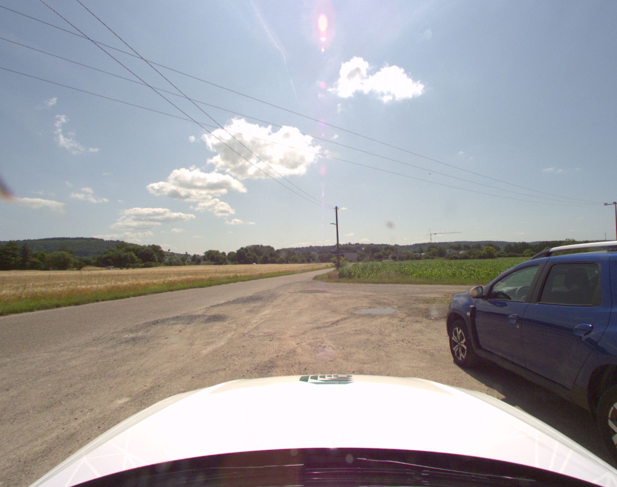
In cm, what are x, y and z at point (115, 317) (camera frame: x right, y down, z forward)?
(-535, 205, 917)

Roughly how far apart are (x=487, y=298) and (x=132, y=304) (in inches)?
462

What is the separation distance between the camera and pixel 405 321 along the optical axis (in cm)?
774

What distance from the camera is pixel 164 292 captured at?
54.1 feet

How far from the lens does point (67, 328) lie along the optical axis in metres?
7.77

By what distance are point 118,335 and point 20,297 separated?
762 centimetres

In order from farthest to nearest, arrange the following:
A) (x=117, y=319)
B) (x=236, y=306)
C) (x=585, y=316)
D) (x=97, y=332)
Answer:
(x=236, y=306), (x=117, y=319), (x=97, y=332), (x=585, y=316)

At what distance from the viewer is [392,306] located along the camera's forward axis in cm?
1065

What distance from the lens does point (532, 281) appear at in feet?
10.8

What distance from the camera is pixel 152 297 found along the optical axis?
14.6m

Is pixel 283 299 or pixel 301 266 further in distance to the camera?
pixel 301 266

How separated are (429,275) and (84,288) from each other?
1774cm

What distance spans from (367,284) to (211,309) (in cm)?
1115

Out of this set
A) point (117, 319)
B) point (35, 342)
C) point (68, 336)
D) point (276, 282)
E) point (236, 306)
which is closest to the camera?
point (35, 342)

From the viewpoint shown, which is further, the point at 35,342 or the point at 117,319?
the point at 117,319

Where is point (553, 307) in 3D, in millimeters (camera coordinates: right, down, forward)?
(2272, 585, 2868)

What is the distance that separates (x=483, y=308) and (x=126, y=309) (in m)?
10.5

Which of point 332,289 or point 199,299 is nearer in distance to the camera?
point 199,299

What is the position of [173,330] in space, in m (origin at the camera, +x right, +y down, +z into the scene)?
(-3.06, 1.96, 7.43)

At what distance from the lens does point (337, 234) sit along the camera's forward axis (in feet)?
135

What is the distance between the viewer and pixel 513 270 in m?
3.66

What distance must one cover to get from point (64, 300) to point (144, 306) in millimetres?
3063

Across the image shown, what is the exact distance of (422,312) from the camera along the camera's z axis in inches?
357
